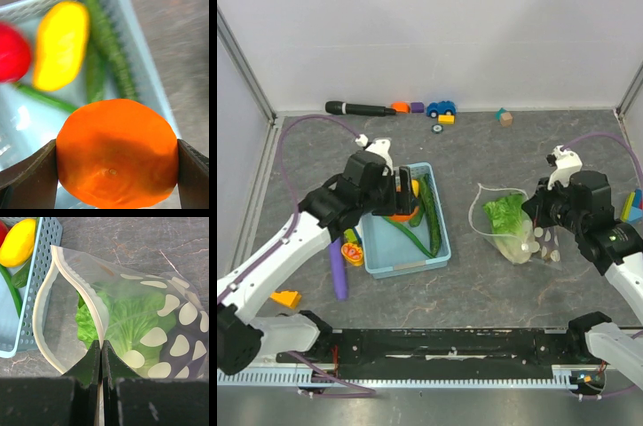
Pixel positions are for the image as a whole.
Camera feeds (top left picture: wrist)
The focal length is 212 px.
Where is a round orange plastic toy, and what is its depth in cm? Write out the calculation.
Location: (117, 154)
Edges: (56, 157), (177, 152)
Span in the image = sqrt((177 - 56)^2 + (157 - 152)^2) = 121 px
Physical span: about 7.1 cm
Depth = focal length * physical span / span in the image = 212 * 7.1 / 121 = 12.4 cm
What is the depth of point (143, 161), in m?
0.12
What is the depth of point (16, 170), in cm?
9.0
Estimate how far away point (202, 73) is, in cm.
38.3
